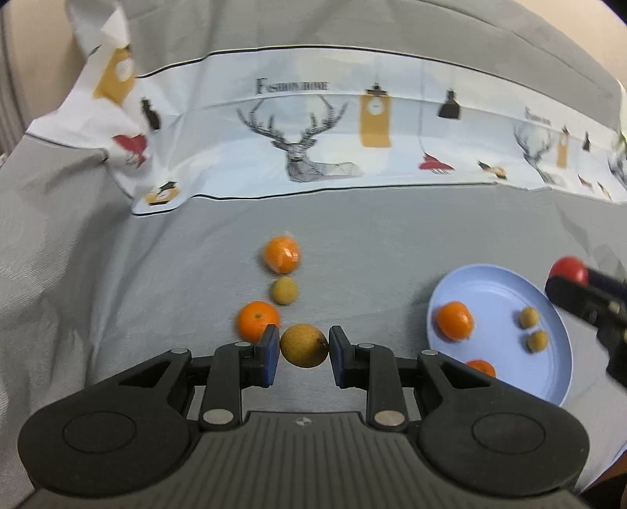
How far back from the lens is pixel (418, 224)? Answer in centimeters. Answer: 38.2 cm
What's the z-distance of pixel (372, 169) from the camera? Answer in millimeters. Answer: 469 mm
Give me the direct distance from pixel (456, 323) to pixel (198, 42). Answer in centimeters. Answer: 53.9 cm
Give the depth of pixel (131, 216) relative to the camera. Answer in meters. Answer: 0.363 m
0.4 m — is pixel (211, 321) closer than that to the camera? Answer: yes
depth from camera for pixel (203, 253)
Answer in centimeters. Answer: 32.6 cm
